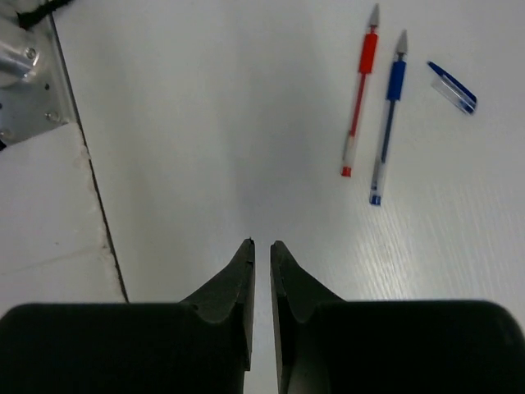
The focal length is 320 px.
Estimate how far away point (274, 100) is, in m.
0.276
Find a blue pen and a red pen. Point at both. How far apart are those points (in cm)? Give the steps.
Blue pen: at (402, 49), depth ≈ 24.9 cm
Red pen: at (371, 38), depth ≈ 25.2 cm
Difference across the image ≈ 2.5 cm
Depth difference = 25.2 - 24.9 = 0.3 cm
Distance = √(difference across the image² + depth difference²) = √(2.5² + 0.3²) = 2.5 cm
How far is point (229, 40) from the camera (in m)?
0.281
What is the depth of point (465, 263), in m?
0.251
